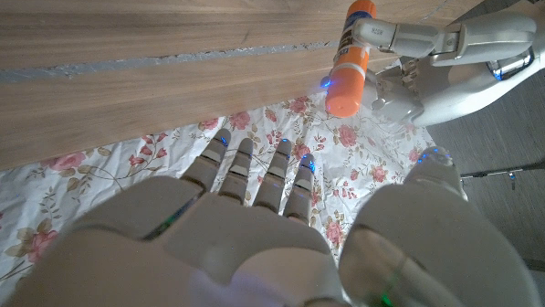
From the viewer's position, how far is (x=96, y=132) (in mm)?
372

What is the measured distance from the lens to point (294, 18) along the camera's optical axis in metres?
0.30

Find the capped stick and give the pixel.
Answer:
(351, 56)

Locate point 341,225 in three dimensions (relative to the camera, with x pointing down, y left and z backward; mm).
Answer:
(201, -210, -604)

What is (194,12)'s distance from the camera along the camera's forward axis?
22.7 cm

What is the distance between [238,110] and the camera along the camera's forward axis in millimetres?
565

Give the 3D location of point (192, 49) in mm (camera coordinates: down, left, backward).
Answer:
(-126, 105, -277)

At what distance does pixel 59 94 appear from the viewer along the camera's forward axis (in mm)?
259

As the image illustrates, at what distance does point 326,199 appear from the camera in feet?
2.00

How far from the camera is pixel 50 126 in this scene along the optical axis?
308 millimetres

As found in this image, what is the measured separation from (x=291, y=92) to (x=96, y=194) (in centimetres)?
50.9

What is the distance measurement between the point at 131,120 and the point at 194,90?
0.410 ft

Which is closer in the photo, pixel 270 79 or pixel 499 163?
pixel 270 79

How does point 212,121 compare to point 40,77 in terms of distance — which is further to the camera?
point 212,121

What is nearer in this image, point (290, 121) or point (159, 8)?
point (159, 8)

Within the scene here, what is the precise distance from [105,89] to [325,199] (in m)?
0.54

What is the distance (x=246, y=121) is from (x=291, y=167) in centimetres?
17.7

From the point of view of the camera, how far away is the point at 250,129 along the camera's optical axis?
0.59 meters
